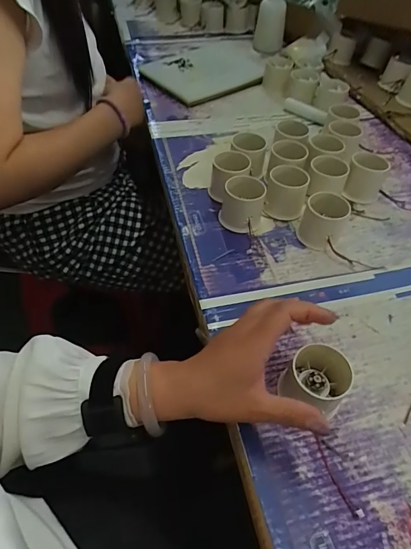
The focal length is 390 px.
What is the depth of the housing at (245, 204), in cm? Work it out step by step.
Endpoints: (249, 176), (236, 233)
True span ≈ 7.4 cm
Apparent span = √((249 − 236)² + (233 − 176)²) = 58 px
Depth = focal length × true span ÷ apparent span = 390 × 7.4 ÷ 58 = 49.8 cm
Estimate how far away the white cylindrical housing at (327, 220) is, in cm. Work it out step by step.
Endpoints: (333, 193), (313, 249)
True span ≈ 7.3 cm
Apparent span = √((333 − 313)² + (249 − 193)²) = 59 px
Depth = focal length × true span ÷ apparent span = 390 × 7.3 ÷ 59 = 48.3 cm
